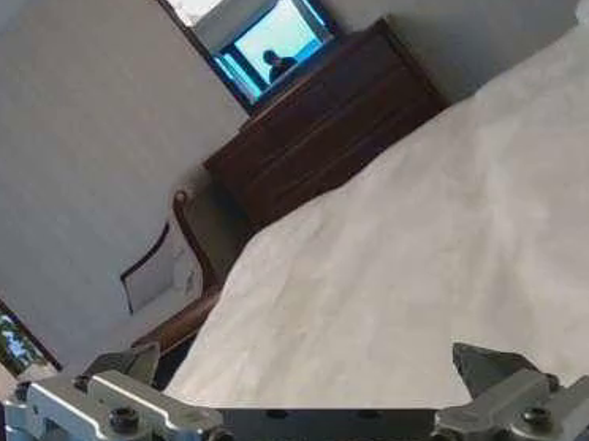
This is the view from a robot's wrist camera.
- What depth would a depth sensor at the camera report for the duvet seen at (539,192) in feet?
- 2.2 feet
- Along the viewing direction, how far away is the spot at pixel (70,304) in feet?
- 13.9 feet
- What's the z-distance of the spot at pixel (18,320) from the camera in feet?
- 14.4 feet
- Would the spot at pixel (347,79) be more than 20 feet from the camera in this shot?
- no
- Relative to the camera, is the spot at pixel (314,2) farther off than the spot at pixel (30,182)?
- no
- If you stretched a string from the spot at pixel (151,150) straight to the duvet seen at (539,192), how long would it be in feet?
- 10.8 feet
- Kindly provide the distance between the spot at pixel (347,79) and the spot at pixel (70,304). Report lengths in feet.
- 8.4 feet
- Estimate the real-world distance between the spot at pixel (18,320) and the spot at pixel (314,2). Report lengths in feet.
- 9.9 feet
